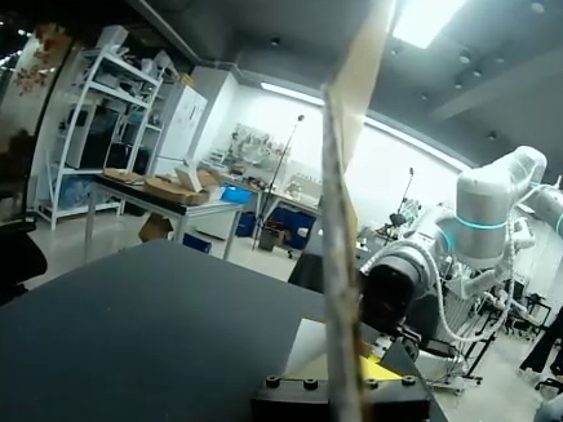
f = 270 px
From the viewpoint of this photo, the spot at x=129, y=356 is 0.3 metres away.
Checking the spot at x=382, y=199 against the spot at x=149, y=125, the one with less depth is the spot at x=149, y=125.
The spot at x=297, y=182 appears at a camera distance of 4.7 metres.
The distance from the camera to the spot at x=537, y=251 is 3.2 metres.
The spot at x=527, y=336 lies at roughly 3.0 metres from the camera.
